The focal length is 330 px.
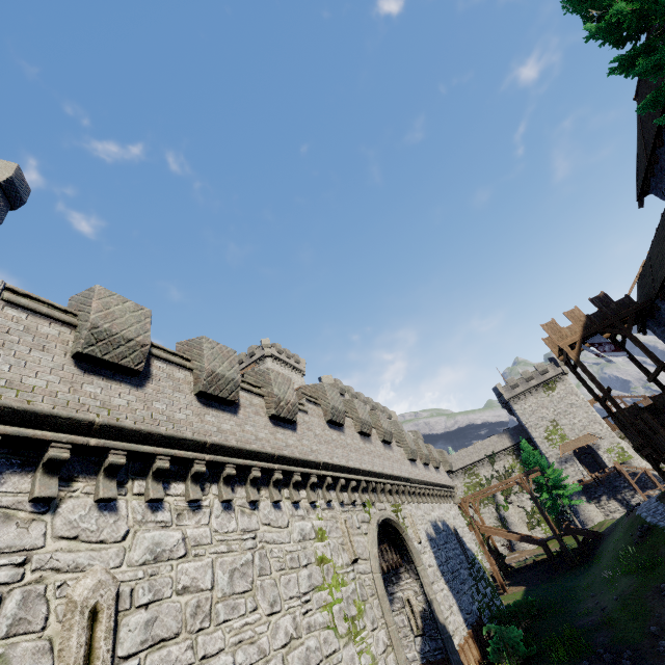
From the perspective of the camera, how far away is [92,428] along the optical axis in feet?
20.9

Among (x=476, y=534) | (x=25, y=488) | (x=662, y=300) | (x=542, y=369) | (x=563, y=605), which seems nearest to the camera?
(x=25, y=488)

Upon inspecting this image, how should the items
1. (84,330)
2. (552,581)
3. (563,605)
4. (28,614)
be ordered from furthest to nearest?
(552,581)
(563,605)
(84,330)
(28,614)

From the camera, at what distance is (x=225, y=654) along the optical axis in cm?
665

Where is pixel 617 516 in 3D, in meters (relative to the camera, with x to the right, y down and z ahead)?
(38.36, 24.80, 44.72)

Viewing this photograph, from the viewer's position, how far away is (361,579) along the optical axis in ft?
38.1

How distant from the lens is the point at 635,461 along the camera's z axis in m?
46.2

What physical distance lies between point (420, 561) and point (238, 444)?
12294 mm

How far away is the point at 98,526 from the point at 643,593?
2074 centimetres

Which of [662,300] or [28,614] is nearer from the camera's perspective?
[28,614]

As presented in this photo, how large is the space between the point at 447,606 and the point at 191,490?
15649 millimetres

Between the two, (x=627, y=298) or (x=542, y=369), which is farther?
(x=542, y=369)

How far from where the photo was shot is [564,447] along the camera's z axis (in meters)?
50.5

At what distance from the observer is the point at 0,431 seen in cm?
521

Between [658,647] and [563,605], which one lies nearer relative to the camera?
[658,647]

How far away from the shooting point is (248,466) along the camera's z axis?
9.43 metres

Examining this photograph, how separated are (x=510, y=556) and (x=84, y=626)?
58.9 metres

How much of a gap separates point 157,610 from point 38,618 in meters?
1.89

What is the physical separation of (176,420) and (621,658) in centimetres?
1676

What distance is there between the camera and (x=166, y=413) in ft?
26.0

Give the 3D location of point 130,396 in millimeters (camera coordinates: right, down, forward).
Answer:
(-4468, 1413, 7352)

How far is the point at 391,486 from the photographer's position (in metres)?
18.0

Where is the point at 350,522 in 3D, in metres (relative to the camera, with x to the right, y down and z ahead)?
(0.71, 7.42, 13.02)
